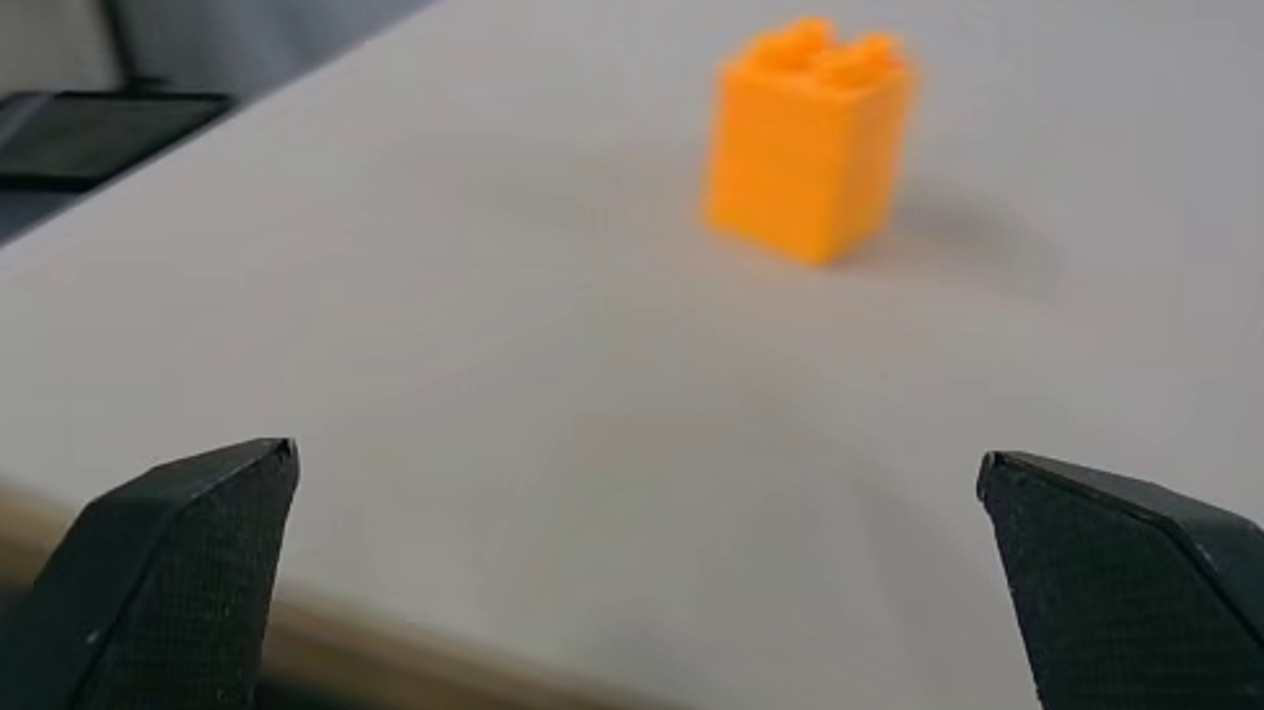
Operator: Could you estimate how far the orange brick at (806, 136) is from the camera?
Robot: Approximately 22.2 centimetres
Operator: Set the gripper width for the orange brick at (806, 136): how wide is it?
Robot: Approximately 4.3 centimetres
